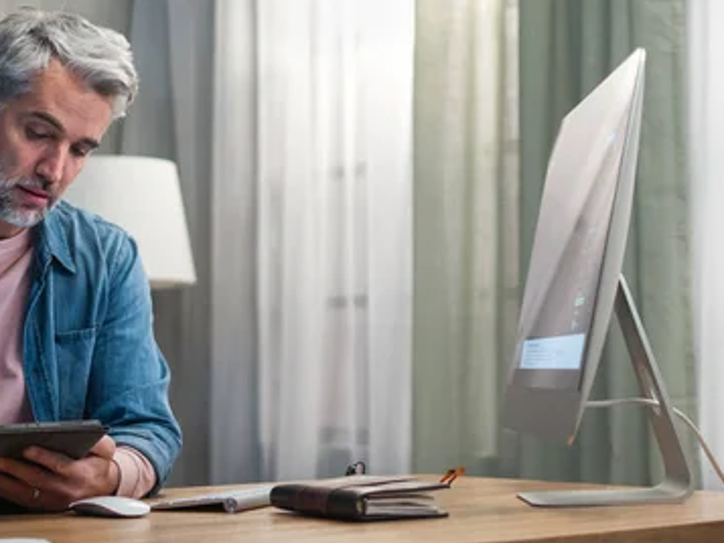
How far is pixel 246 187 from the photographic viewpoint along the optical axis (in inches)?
153

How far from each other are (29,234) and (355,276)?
5.71 ft

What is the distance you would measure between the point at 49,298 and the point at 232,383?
2.16 m

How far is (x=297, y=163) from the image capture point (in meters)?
3.71

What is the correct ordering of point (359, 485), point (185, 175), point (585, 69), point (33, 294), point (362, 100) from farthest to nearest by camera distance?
point (185, 175), point (362, 100), point (585, 69), point (33, 294), point (359, 485)

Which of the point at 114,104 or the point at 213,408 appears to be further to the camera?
the point at 213,408

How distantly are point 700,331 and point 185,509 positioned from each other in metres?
1.44

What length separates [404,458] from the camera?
3.27 meters

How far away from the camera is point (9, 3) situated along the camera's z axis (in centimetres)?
415

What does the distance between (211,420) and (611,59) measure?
1700 millimetres

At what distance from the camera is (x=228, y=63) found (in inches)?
157

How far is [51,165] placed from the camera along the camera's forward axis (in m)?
1.74

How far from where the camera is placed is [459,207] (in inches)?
123

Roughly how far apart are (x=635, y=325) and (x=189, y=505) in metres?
0.52

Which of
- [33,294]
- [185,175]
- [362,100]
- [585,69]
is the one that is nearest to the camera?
[33,294]

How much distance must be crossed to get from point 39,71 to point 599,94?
0.68m

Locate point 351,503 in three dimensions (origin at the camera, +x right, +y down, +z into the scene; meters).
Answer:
(-0.01, 0.20, 1.23)

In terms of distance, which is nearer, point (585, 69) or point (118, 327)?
point (118, 327)

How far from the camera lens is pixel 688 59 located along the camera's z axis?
2651mm

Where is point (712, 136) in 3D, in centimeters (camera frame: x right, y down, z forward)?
(63, -24, 260)

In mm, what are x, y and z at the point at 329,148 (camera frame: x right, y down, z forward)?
(-83, -312, 3605)

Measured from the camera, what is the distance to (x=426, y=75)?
3.18m
